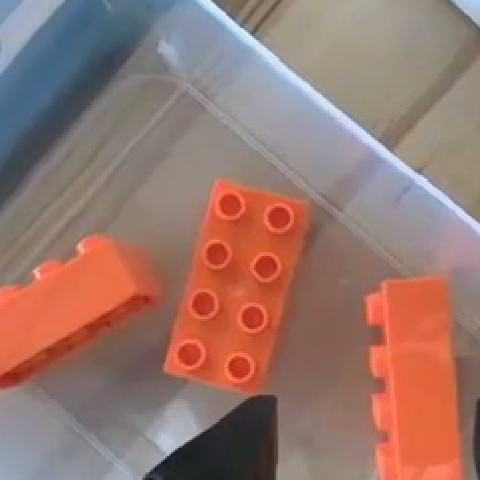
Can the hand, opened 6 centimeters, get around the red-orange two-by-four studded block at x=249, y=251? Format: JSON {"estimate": true}
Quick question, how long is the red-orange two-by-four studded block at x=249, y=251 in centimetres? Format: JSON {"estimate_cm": 6.1}
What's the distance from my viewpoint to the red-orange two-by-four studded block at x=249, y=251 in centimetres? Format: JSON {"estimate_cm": 20.4}
